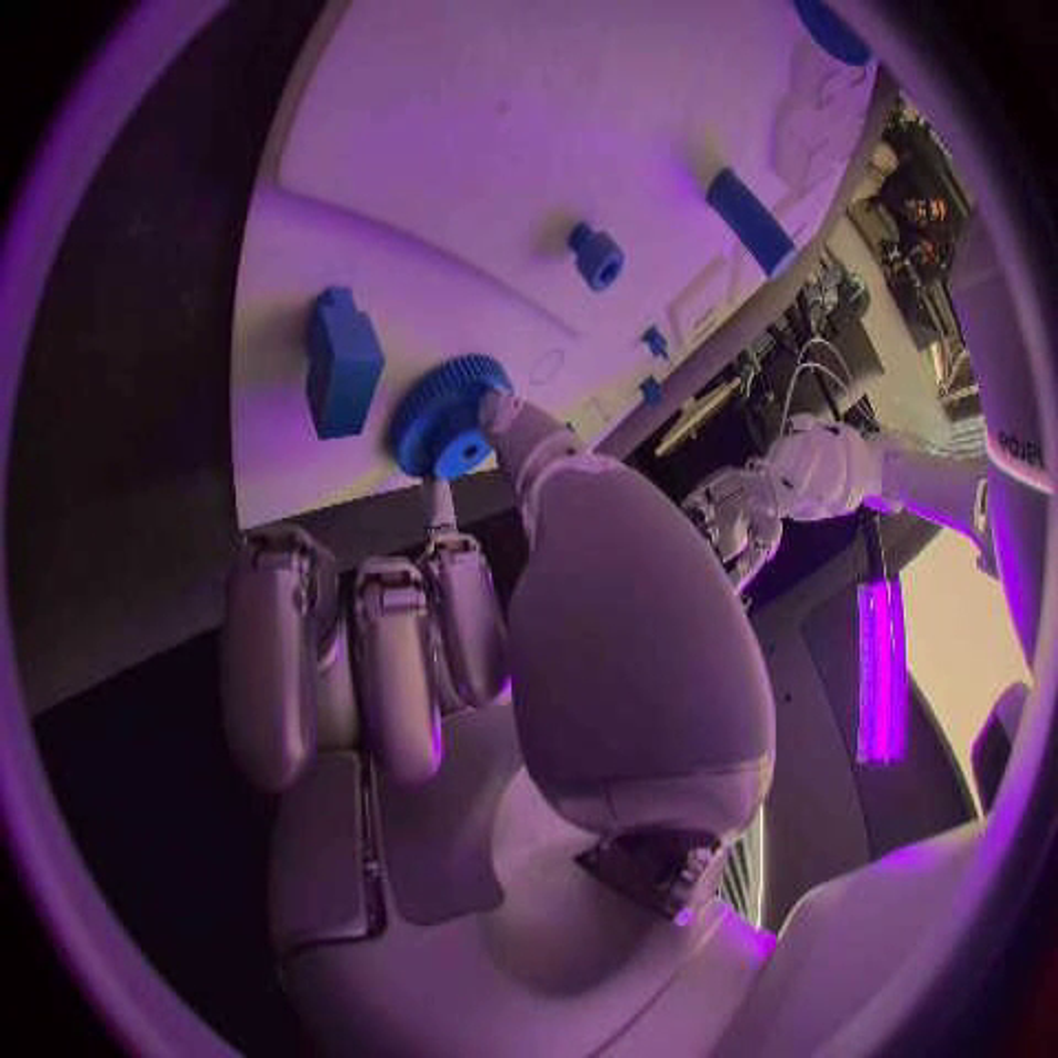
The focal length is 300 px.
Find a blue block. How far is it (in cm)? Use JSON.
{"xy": [347, 362], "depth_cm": 5.2}
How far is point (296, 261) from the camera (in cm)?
4.6
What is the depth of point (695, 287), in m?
0.158
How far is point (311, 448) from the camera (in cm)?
9.6
